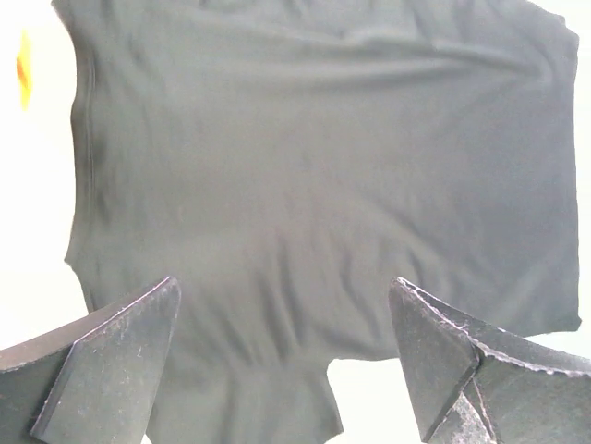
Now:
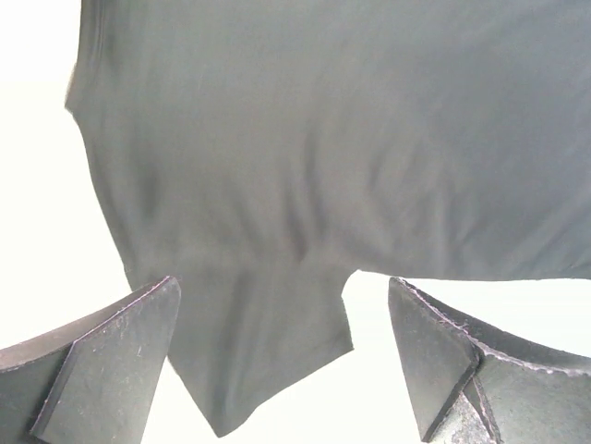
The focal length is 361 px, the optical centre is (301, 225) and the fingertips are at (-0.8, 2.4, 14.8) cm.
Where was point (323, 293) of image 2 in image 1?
[308, 384]
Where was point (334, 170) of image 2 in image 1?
[308, 274]
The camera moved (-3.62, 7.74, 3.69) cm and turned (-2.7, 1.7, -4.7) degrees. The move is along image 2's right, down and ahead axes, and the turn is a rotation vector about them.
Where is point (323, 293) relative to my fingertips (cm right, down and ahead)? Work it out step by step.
Match in image 1: (308, 384)
Lens distortion: small
With the camera's turn undone = (308, 384) rotated by (2.7, -1.7, 4.7) degrees = (285, 364)
Shift in y = 364 - 293 = 71 px
Pixels from centre = 364 - 225 = 139 px
Depth = (focal length · move down - pixels from centre · move ahead) / shift = (361 · 7.74 - 139 · 3.69) / 71 = (2794.14 - 512.91) / 71 = 2281.23 / 71 = 32.1 cm
Right of the camera = (x - centre x) · depth / focal length = (323 - 301) · 32.1 / 361 = 2.0 cm
Down from the camera = (y - centre y) · depth / focal length = (293 - 225) · 32.1 / 361 = 6.0 cm
Offset = (right, down, depth) - fingertips = (2.0, 6.0, 32.1) - (-0.8, 2.4, 14.8) = (2.8, 3.6, 17.3) cm
Between the fingers? no
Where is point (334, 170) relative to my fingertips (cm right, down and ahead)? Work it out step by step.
Match in image 1: (308, 274)
Lens distortion: small
With the camera's turn undone = (308, 274) rotated by (2.7, -1.7, 4.7) degrees = (294, 257)
Shift in y = 257 - 170 = 87 px
Pixels from centre = 257 - 225 = 32 px
Depth = (focal length · move down - pixels from centre · move ahead) / shift = (361 · 7.74 - 32 · 3.69) / 87 = (2794.14 - 118.08) / 87 = 2676.06 / 87 = 30.8 cm
Right of the camera = (x - centre x) · depth / focal length = (334 - 301) · 30.8 / 361 = 2.8 cm
Down from the camera = (y - centre y) · depth / focal length = (170 - 225) · 30.8 / 361 = -4.7 cm
Offset = (right, down, depth) - fingertips = (2.8, -4.7, 30.8) - (-0.8, 2.4, 14.8) = (3.6, -7.1, 16.0) cm
Between the fingers? no
